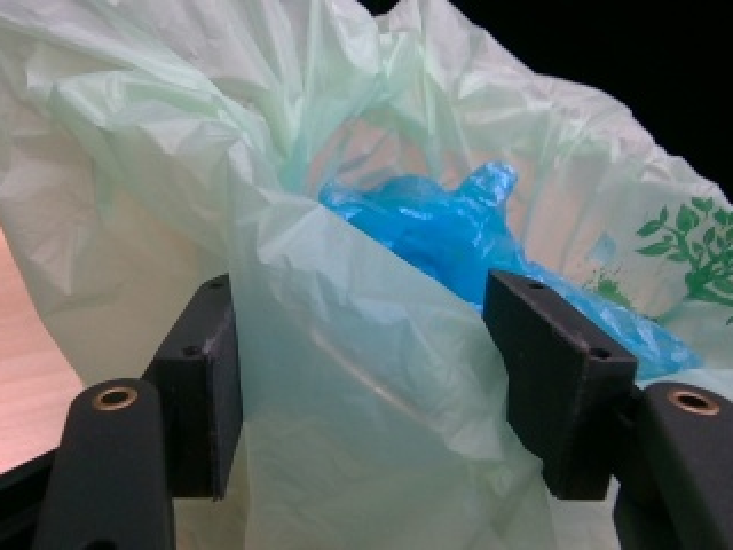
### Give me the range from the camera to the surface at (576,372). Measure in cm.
Around 7.3 cm.

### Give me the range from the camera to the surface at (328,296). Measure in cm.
Around 8.0 cm.

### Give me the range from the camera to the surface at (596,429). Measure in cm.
Around 7.3 cm.

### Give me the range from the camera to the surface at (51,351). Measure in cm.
Around 23.1 cm.

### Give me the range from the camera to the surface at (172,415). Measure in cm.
Around 6.8 cm.

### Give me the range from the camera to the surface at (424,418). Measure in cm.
Around 8.0 cm.

